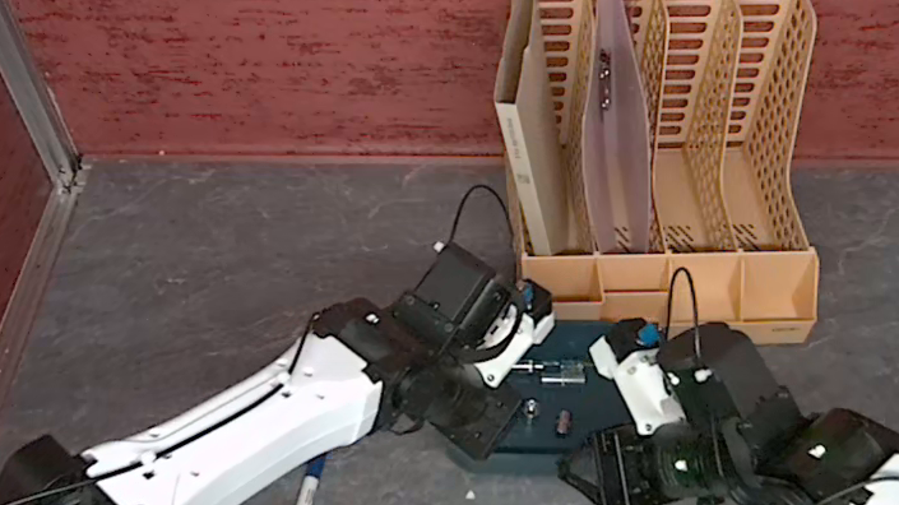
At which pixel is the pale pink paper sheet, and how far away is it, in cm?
(615, 116), 117.1 cm
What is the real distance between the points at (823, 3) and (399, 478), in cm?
72.3
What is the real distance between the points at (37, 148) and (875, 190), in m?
1.102
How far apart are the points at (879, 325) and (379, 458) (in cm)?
60.1
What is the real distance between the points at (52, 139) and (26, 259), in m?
0.162
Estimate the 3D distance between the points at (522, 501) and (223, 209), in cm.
53.7
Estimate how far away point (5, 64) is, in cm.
111.3
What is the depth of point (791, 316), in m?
1.064
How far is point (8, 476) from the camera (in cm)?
46.3
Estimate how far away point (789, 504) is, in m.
0.573
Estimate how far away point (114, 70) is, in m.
1.159
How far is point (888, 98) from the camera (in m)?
1.195
